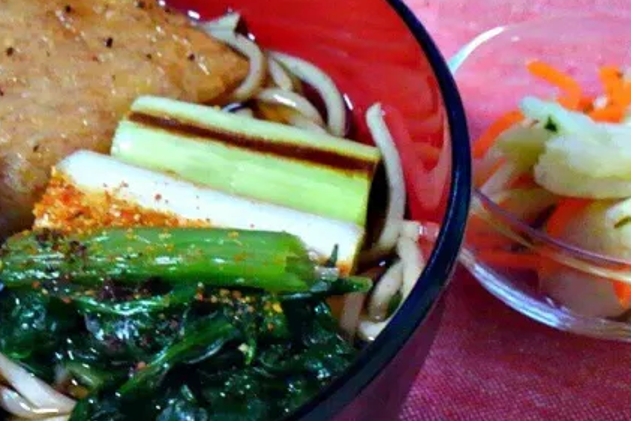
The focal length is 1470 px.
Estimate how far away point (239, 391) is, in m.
0.257
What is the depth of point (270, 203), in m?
0.284
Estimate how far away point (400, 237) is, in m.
0.290
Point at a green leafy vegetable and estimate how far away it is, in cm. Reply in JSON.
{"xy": [174, 357], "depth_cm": 25.6}
